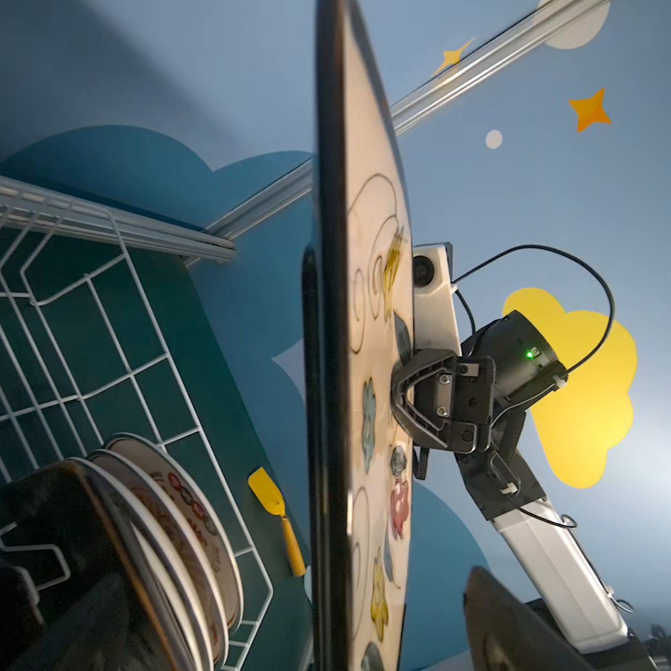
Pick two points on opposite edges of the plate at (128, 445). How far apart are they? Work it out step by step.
Physical size ≈ 15.7 cm
Edges: (129, 433), (243, 601)
Size in pixels = √((243 − 129)² + (601 − 433)²) = 203 px
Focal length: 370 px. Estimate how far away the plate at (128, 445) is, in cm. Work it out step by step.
Depth = focal length × physical size / size in pixels = 370 × 15.7 / 203 = 28.6 cm
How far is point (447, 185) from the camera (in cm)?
65.2
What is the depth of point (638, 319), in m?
0.610
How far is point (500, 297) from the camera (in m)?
0.659
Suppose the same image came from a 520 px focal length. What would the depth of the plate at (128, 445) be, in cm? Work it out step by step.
Depth = focal length × physical size / size in pixels = 520 × 15.7 / 203 = 40.2 cm
